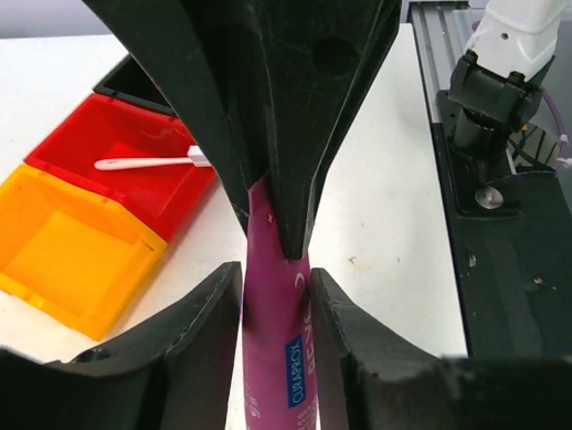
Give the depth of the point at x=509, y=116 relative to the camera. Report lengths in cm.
42.9 centimeters.
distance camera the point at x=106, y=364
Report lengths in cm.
6.5 centimeters.
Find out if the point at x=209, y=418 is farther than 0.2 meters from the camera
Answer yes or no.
No.
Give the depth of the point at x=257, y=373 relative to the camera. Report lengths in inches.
5.8 inches.
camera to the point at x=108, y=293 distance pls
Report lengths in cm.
42.1 centimeters.
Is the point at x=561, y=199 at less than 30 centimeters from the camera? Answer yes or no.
No.
